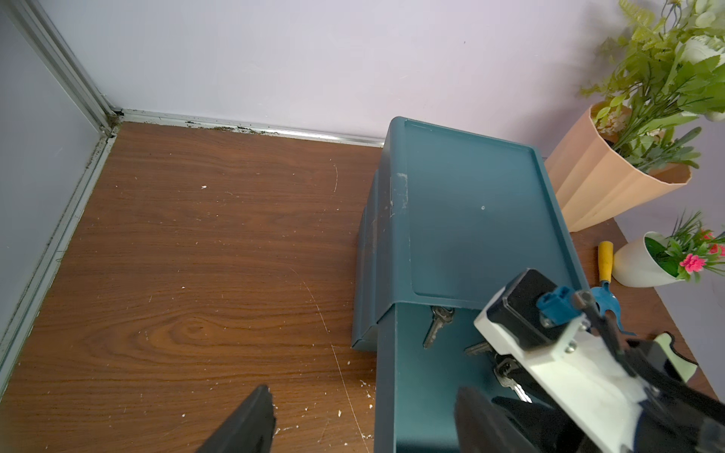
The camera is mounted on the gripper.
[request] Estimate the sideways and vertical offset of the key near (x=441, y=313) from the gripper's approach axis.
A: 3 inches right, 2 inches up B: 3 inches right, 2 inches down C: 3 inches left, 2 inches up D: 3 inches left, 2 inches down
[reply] B: 3 inches right, 2 inches down
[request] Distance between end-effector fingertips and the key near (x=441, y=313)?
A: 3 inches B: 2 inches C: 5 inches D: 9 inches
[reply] C: 5 inches
